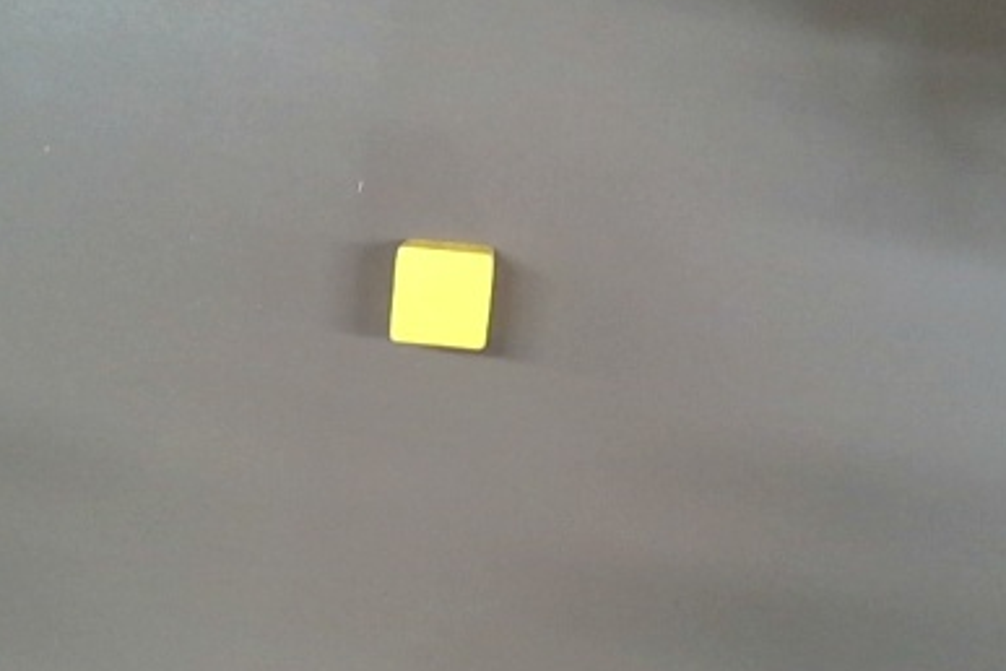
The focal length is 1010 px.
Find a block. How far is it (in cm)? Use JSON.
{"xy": [445, 279], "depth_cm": 50.8}
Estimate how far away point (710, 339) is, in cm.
56.4
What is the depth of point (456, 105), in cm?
54.1
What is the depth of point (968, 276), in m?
0.55
